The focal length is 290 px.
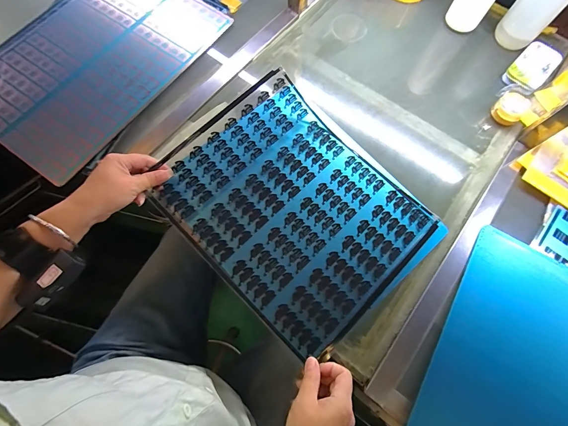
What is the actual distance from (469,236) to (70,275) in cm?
54.9

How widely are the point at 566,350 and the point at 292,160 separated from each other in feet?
1.586

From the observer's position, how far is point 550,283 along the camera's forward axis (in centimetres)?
43.6

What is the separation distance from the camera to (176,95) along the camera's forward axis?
1.715ft

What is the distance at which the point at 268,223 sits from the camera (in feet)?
1.488

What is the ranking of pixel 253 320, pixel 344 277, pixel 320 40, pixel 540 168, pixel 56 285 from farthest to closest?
pixel 253 320, pixel 320 40, pixel 540 168, pixel 344 277, pixel 56 285

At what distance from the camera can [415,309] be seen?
16.57 inches

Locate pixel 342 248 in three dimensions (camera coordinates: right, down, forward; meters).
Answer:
(0.089, 0.054, 0.444)

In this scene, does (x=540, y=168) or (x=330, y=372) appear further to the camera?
(x=540, y=168)

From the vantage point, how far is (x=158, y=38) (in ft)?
1.818

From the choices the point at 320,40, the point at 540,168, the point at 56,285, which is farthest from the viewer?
the point at 320,40

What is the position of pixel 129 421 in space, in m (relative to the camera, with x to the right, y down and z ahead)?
(-0.119, 0.161, 0.224)

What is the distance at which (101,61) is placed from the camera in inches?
20.71

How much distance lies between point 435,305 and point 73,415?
42.7cm

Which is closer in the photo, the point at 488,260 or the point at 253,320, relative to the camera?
the point at 488,260

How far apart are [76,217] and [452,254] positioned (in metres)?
0.525

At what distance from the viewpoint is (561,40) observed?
59.2 centimetres

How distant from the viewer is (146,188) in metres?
0.421

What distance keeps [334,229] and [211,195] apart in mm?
199

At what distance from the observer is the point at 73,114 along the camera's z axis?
1.615 ft

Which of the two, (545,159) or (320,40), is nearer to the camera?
(545,159)

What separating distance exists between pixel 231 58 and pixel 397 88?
32.1cm

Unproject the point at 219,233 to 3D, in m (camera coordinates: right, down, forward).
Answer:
(-0.098, 0.031, 0.444)
